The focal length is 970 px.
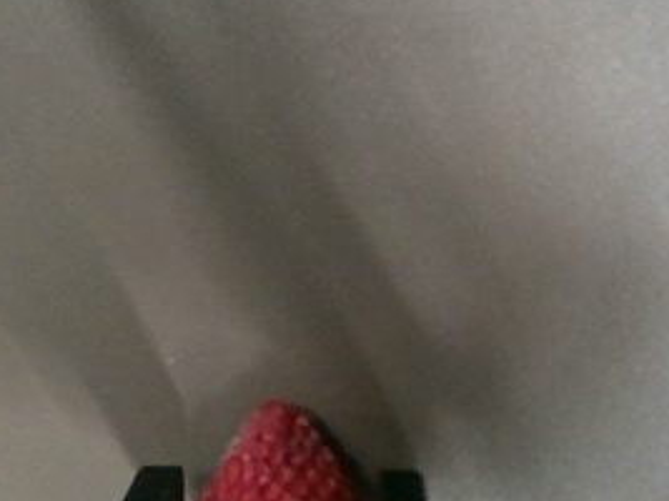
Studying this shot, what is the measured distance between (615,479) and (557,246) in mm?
38

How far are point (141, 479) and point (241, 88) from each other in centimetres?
6.5

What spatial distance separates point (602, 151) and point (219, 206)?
0.190 ft

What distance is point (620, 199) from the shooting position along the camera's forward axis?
0.135 m

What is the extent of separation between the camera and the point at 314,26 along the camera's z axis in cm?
13.8

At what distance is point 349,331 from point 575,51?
54mm

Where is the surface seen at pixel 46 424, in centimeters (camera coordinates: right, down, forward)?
(-5.1, 3.1, 17.3)

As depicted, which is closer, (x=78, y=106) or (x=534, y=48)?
(x=534, y=48)

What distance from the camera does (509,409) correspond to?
0.150 m

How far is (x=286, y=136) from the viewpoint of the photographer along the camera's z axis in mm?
145

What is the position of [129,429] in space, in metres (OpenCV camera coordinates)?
(-0.035, 0.031, 0.169)

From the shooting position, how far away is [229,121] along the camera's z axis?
0.479ft

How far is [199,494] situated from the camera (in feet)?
0.555

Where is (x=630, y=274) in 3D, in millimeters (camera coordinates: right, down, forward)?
(42, 3, 138)

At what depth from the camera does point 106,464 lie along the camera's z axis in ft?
0.566

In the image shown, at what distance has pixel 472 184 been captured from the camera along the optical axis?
140 mm

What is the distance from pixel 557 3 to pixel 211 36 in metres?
0.050

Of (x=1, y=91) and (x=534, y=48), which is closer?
(x=534, y=48)

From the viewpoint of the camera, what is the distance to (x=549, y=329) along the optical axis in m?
0.144

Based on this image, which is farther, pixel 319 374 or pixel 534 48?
pixel 319 374
